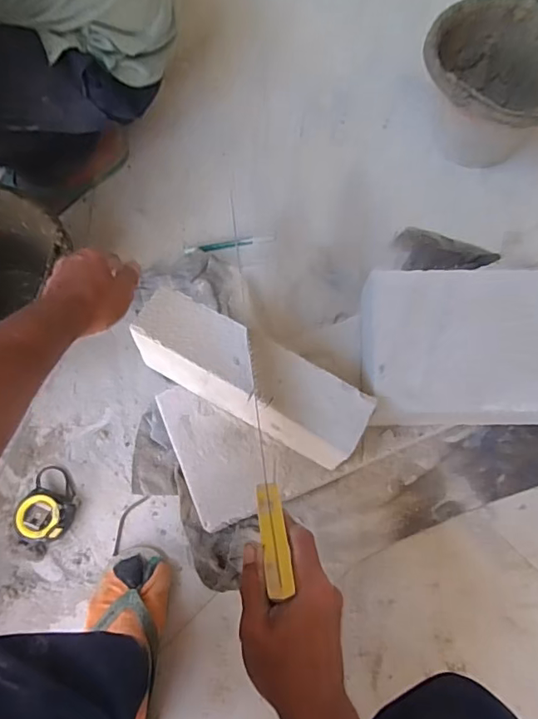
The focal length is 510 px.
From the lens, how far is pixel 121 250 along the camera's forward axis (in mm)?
869

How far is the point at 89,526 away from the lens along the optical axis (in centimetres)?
72.5

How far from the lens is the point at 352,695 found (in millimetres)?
638

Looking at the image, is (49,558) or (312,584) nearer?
(312,584)

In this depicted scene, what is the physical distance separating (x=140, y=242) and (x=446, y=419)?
1.854ft

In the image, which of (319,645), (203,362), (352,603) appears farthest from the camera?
(352,603)

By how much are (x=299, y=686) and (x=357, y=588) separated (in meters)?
0.36

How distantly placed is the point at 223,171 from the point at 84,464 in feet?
1.78

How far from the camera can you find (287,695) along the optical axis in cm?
35.4

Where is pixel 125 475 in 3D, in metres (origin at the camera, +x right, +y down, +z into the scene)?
(-0.211, 0.171, 0.748)

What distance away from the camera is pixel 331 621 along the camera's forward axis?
1.237 feet

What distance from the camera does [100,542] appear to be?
28.17 inches

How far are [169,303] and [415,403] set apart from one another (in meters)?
0.32

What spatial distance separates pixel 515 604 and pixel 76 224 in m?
0.89

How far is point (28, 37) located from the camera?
638mm

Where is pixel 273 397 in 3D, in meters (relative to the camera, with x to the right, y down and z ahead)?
(0.006, 0.044, 0.585)

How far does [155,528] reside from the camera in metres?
0.72

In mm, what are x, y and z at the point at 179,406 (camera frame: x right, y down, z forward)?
(-122, 65, 698)

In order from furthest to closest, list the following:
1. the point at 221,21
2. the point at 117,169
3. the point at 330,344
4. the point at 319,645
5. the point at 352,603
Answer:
the point at 221,21 → the point at 117,169 → the point at 330,344 → the point at 352,603 → the point at 319,645

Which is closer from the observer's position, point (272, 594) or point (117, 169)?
point (272, 594)

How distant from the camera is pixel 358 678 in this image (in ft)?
2.12
